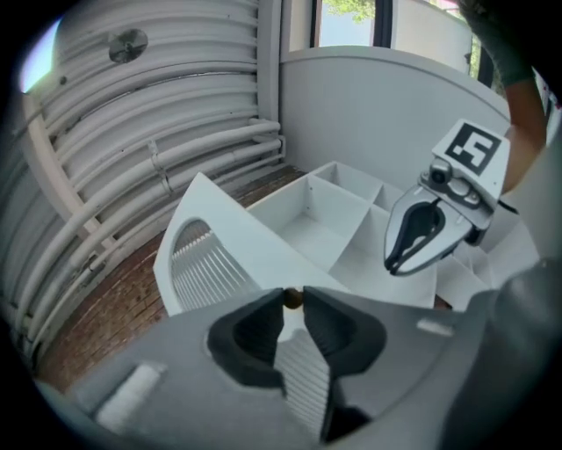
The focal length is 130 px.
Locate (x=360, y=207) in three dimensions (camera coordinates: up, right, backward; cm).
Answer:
(6.1, 31.3, -51.0)

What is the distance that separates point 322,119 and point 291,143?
1.364 feet

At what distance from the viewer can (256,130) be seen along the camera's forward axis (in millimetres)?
855

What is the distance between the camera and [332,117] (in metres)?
0.840

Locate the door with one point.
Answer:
(230, 256)

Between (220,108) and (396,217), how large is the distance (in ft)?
4.633

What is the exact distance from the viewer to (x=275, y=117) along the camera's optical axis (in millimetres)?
1072

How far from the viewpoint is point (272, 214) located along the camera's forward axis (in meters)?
0.563

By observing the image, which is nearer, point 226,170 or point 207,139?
point 207,139

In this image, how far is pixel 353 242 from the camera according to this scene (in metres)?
0.623

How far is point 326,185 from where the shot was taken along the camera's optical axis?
0.570 metres

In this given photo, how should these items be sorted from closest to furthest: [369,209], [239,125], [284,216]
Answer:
1. [369,209]
2. [284,216]
3. [239,125]

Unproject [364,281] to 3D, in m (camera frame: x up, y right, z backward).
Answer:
(-0.261, 0.350, -0.505)

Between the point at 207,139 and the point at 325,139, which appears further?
the point at 325,139

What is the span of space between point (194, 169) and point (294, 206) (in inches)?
26.45

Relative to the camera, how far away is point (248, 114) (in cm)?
107.9

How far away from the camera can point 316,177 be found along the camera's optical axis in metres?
0.605

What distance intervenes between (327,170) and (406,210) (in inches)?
25.29
